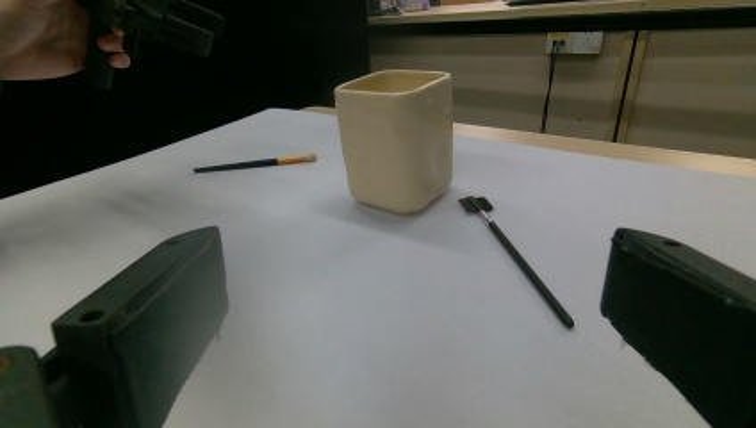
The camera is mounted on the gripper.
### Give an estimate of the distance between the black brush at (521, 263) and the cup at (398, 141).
Approximately 131 mm.

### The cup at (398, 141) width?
99 mm wide.

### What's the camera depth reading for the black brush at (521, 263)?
Looks like 273 mm.

